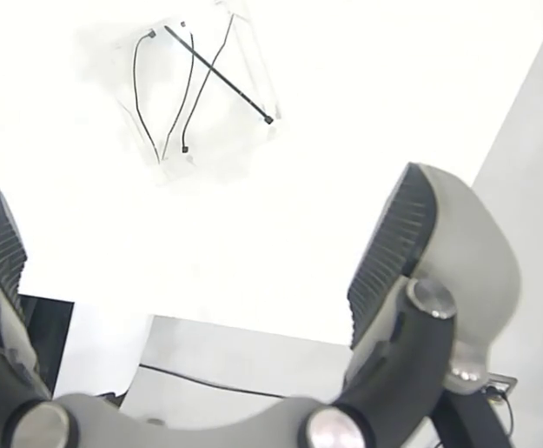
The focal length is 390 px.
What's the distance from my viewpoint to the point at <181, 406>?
133.1 centimetres

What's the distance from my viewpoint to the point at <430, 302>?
8.6 centimetres

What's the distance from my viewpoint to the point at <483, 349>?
9.1 centimetres

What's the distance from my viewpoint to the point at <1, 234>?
9.4 centimetres

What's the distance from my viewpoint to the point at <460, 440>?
8.7 centimetres

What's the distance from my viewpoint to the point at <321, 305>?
37.1 centimetres

